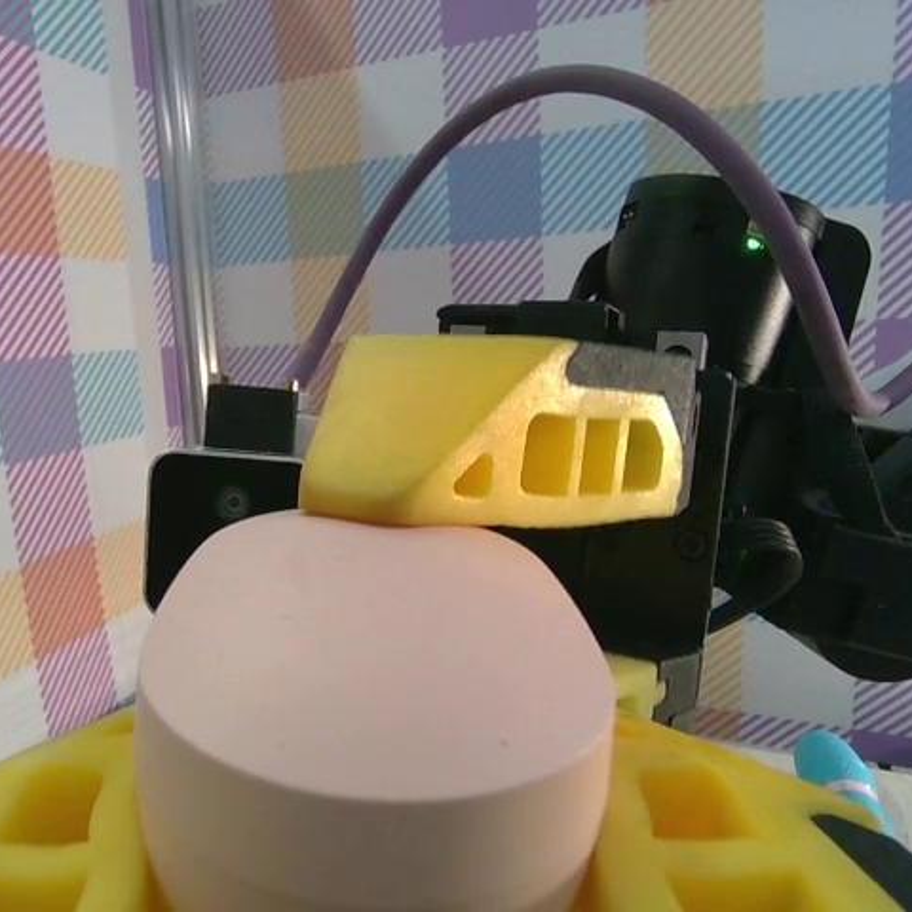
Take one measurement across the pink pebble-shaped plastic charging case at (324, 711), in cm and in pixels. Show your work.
Actual size: about 3.6 cm
Edge pixels: (135, 711), (612, 711)
Size in pixels = 612 - 135 = 477 px
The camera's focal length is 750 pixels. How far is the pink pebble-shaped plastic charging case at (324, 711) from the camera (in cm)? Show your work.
Distance from the camera = focal length * actual size / size in pixels = 750 * 3.6 / 477 = 5.7 cm
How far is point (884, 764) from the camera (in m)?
0.597
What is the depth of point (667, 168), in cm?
63.1
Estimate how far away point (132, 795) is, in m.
0.065
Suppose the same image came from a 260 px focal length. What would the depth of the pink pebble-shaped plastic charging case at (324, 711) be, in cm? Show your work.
Distance from the camera = focal length * actual size / size in pixels = 260 * 3.6 / 477 = 2.0 cm
